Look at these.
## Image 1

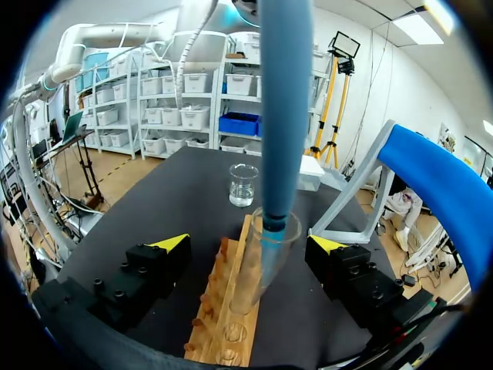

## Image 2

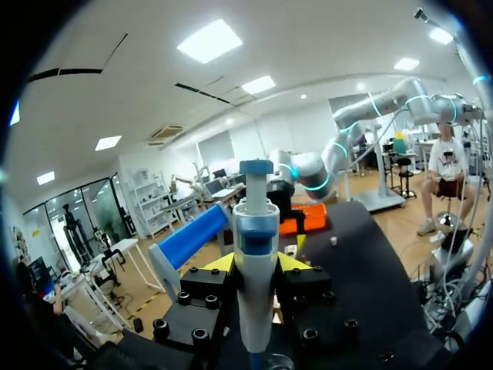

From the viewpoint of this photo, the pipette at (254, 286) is 8.2 cm away.
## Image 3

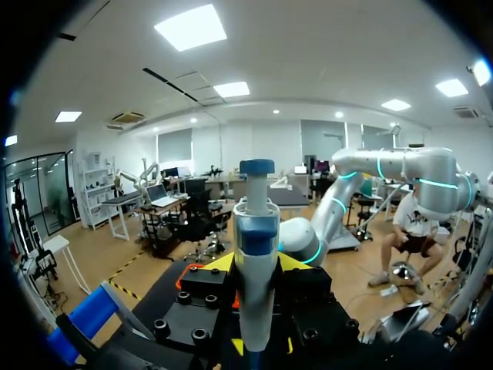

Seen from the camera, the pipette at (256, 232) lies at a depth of 7.8 cm.
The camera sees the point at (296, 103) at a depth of 324.0 cm.
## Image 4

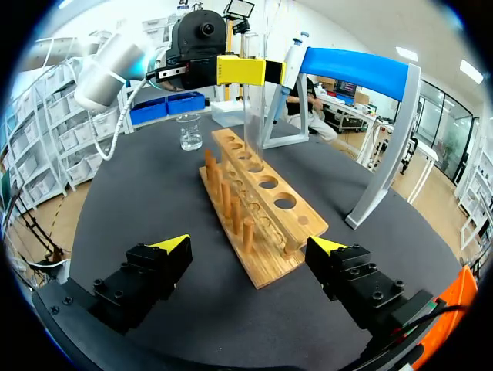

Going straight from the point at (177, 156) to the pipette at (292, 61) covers 34.6 cm.
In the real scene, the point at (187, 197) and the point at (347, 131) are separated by 362.6 cm, point to point.
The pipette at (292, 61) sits 25.9 cm from the camera.
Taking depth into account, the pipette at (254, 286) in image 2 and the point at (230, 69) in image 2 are 279.7 cm apart.
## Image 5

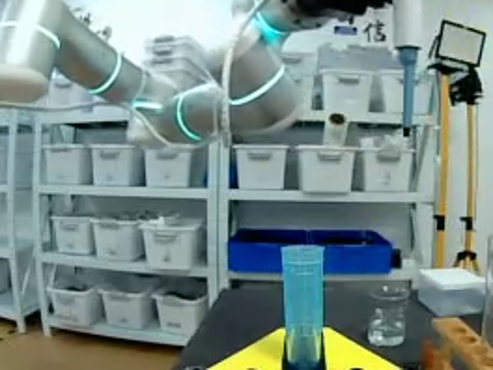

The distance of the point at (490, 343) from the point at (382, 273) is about 171.6 cm.
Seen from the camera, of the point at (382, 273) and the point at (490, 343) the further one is the point at (382, 273).
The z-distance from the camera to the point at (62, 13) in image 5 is 54.8 cm.
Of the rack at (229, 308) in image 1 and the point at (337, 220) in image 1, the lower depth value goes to the rack at (229, 308) in image 1.
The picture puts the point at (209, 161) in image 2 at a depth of 630.4 cm.
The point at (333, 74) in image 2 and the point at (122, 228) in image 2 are 767.3 cm apart.
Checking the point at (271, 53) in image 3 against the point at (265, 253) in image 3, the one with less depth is the point at (265, 253) in image 3.
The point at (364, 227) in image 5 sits 248.7 cm from the camera.
